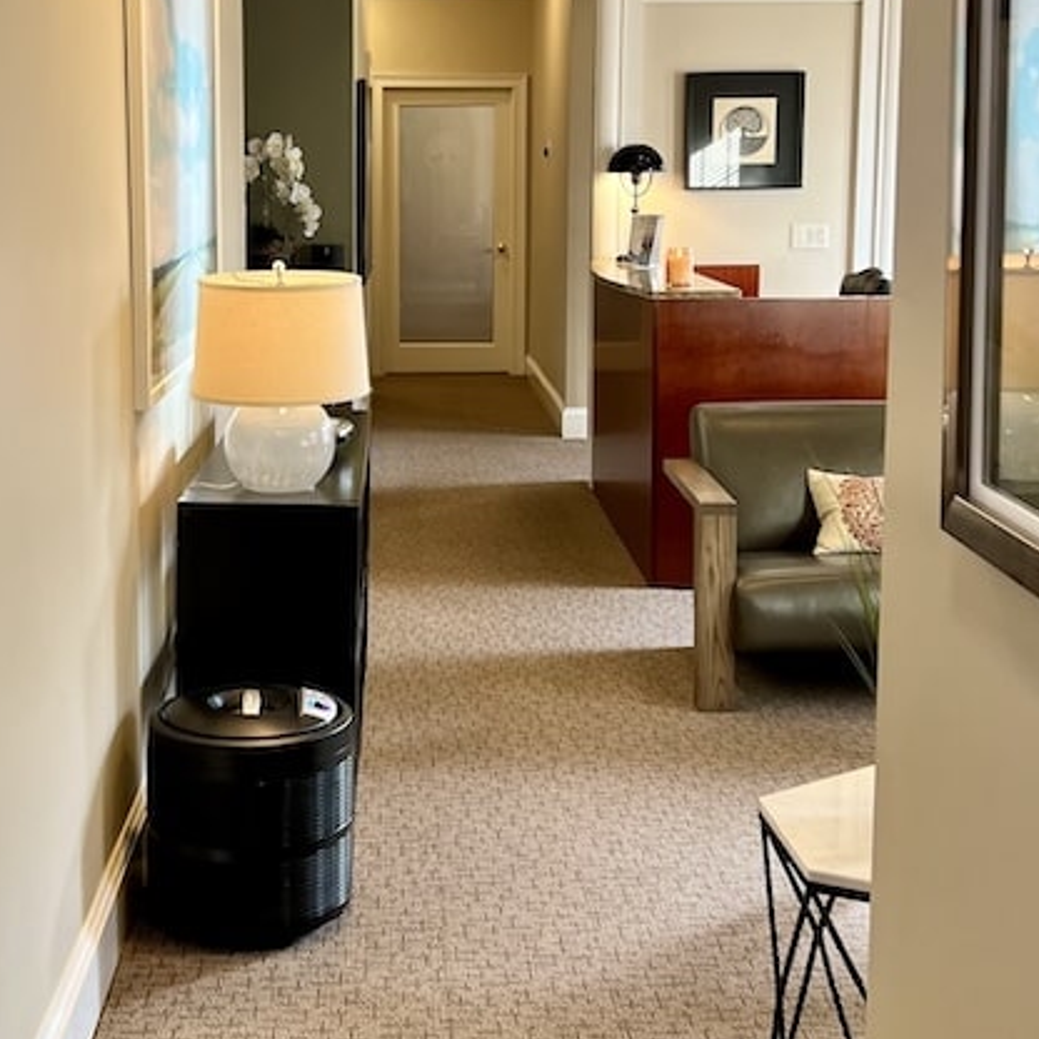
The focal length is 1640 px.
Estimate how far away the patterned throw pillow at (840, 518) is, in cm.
458.2
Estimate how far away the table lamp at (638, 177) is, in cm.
698.8
